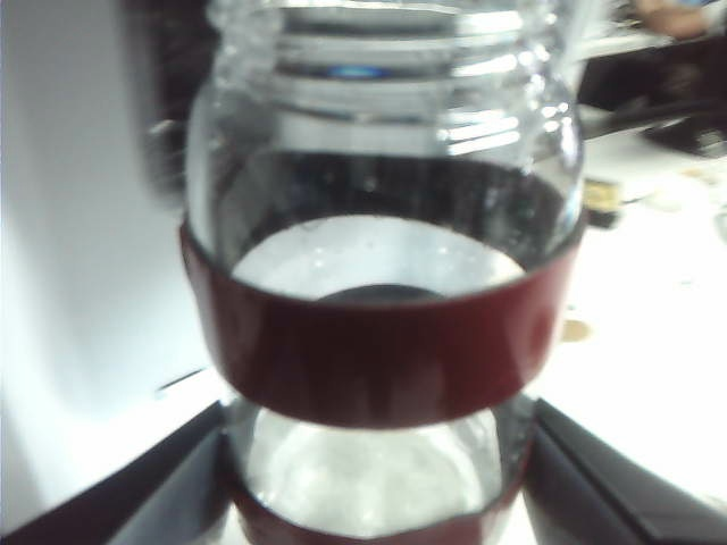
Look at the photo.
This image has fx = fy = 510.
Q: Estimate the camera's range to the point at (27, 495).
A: Around 17.6 centimeters
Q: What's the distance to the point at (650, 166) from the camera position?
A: Around 57.3 centimeters
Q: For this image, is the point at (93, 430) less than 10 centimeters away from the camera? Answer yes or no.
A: No
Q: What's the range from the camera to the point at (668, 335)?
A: Around 34.6 centimeters
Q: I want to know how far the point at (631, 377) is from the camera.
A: Around 31.4 centimeters
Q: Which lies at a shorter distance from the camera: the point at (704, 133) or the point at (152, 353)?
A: The point at (152, 353)
